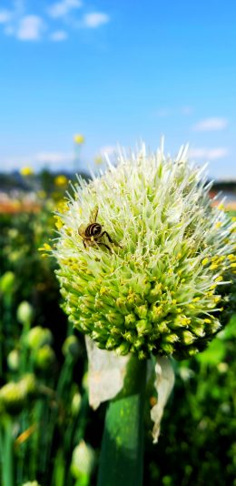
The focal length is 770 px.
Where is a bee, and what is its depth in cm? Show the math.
Position in the image: (93, 232)
Opposite edges: (91, 211), (110, 250)
Apparent size = sqrt((110 - 91)**2 + (250 - 211)**2) = 43 px
Real size ~ 1.3 cm
Distance = focal length * real size / apparent size = 770 * 1.3 / 43 = 23.3 cm
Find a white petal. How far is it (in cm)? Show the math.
Position in the image: (162, 392)
Opposite edges: (154, 442), (166, 358)
Apparent size = sqrt((166 - 154)**2 + (442 - 358)**2) = 85 px
Real size ~ 2.6 cm
Distance = focal length * real size / apparent size = 770 * 2.6 / 85 = 23.6 cm
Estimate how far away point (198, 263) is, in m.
0.236
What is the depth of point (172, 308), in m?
0.231
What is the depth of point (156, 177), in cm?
24.7
